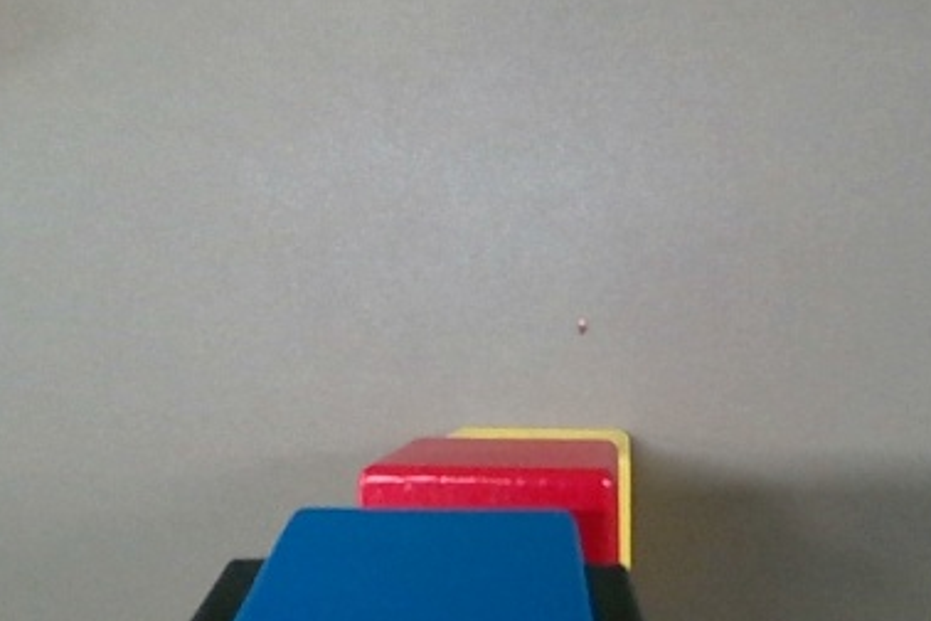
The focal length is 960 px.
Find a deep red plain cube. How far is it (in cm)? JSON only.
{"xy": [437, 474], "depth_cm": 18.4}
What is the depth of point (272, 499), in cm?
28.8
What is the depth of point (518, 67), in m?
0.285
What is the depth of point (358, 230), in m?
0.289
